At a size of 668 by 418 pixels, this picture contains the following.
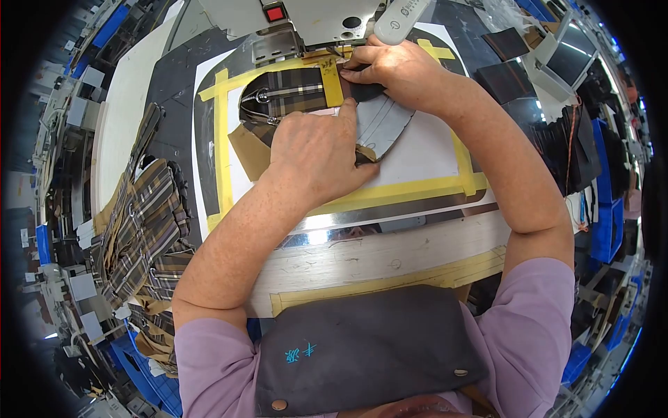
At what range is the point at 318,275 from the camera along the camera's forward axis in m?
0.289

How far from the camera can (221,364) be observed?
0.509 ft

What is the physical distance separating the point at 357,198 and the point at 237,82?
0.252 metres

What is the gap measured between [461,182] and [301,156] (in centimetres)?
21.3

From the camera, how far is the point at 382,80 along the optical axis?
0.195 metres

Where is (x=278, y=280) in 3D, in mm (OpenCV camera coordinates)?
(-79, 98, 291)

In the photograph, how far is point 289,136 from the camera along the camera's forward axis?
7.60 inches

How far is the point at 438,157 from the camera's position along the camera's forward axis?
9.98 inches

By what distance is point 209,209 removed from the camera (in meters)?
0.268

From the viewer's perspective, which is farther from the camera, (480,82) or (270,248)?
(480,82)

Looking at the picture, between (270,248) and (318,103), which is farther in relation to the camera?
(318,103)

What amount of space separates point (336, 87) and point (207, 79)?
0.218 meters

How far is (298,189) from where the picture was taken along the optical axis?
0.194 meters

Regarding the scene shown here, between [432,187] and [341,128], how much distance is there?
0.142 m

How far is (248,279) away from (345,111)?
22.0 centimetres

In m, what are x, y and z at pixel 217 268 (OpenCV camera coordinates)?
(-0.126, 0.061, 0.203)

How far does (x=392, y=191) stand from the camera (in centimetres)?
25.7

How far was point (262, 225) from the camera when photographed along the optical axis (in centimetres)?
19.4

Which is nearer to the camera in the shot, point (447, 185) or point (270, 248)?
point (270, 248)

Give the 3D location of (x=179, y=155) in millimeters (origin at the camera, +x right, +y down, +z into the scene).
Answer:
(-248, -93, 271)

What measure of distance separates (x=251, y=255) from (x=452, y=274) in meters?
0.280
